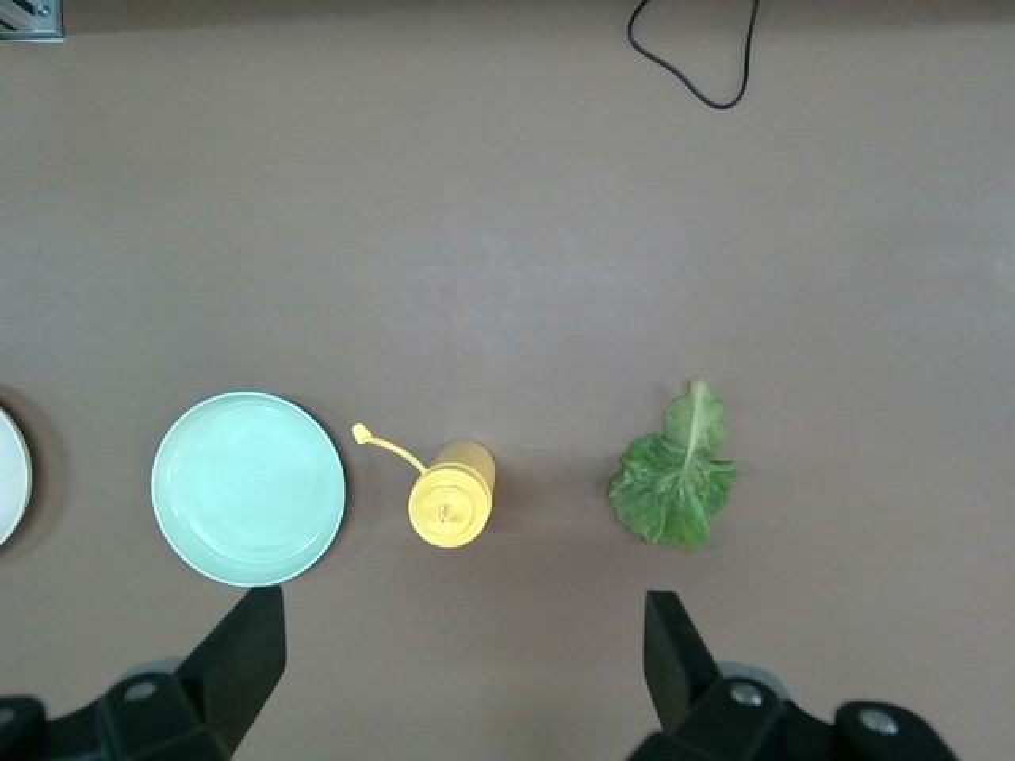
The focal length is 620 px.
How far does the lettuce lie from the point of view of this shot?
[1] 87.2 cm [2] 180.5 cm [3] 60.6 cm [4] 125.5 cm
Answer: 3
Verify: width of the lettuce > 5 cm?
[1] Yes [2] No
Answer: 1
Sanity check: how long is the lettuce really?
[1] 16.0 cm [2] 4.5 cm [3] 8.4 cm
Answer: 1
